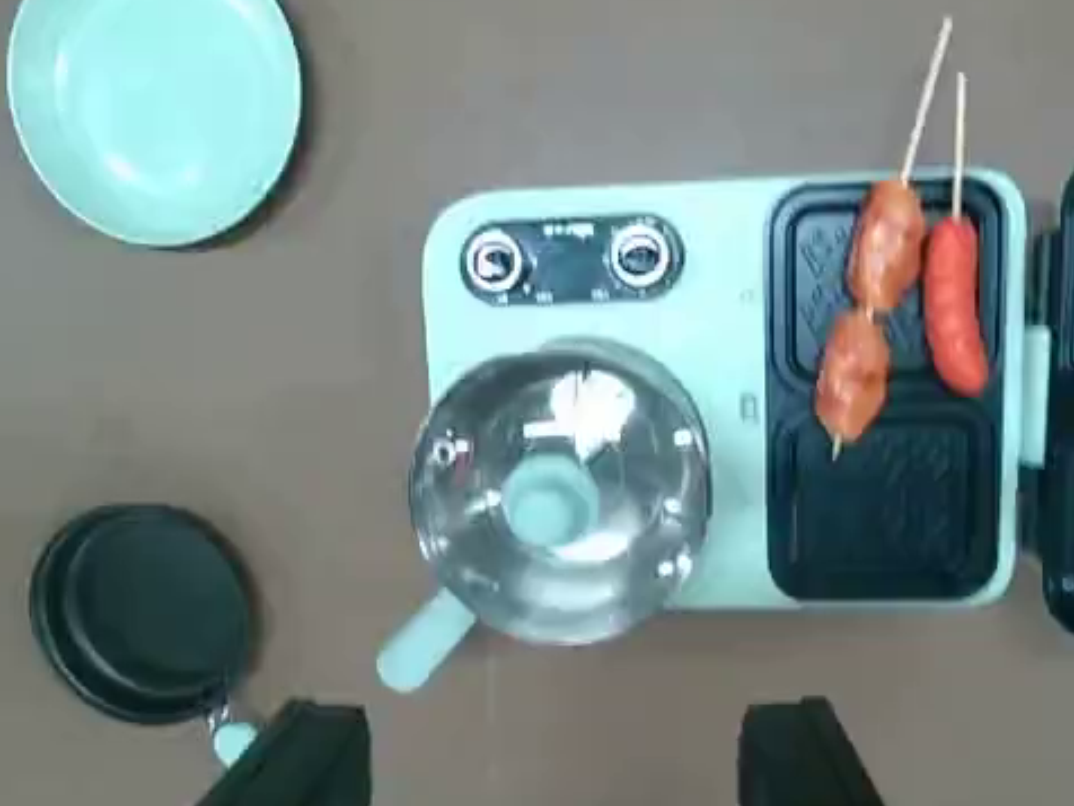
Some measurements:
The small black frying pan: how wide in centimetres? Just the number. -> 16.6
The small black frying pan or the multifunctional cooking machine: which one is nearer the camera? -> multifunctional cooking machine
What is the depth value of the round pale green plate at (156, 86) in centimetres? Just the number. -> 57.1
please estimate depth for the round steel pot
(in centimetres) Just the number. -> 42.1
